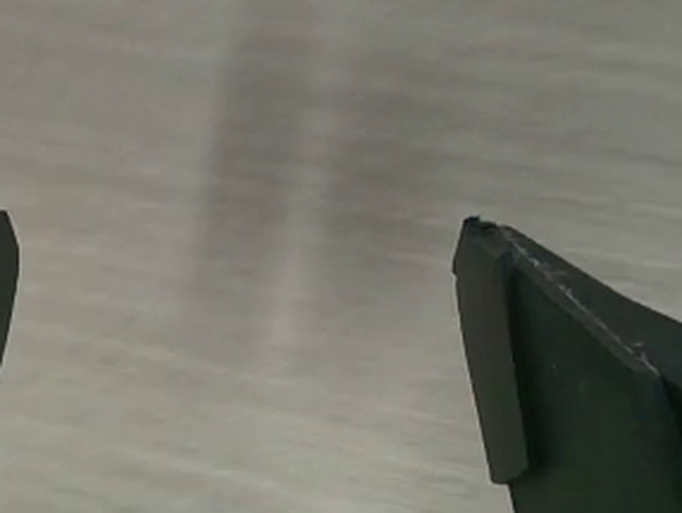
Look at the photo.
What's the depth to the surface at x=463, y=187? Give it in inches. 10.2
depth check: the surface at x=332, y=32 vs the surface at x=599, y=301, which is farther surface at x=332, y=32
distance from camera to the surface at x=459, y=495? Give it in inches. 10.6
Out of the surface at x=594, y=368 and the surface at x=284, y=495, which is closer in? surface at x=594, y=368
